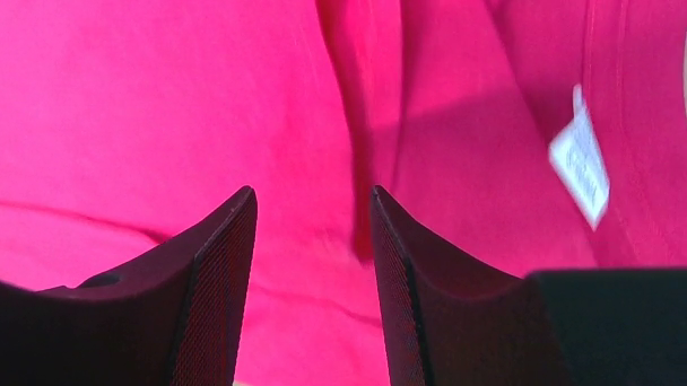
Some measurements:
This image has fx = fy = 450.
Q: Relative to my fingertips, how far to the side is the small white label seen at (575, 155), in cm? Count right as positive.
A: 7.4
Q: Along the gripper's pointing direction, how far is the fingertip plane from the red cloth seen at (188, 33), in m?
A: 0.101
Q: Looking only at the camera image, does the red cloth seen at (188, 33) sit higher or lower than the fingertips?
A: higher
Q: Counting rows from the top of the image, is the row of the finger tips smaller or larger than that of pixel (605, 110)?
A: larger
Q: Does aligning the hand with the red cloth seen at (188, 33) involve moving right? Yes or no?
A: no
